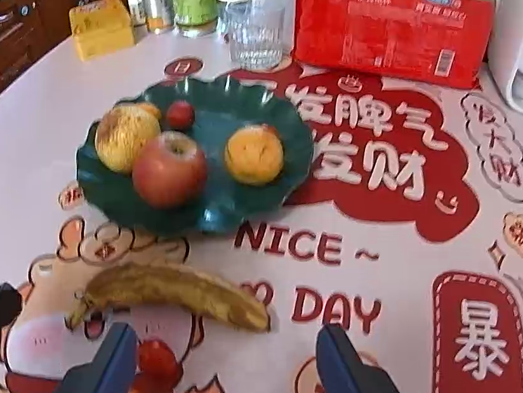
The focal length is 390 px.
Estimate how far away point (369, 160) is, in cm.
39.2
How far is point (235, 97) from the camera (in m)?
0.438
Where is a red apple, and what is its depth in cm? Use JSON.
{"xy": [169, 168], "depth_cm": 31.7}
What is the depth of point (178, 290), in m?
0.274
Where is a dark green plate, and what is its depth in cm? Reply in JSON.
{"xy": [111, 199], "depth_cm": 35.2}
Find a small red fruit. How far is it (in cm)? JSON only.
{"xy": [181, 114], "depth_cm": 40.3}
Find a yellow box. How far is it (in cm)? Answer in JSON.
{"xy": [101, 30], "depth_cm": 55.7}
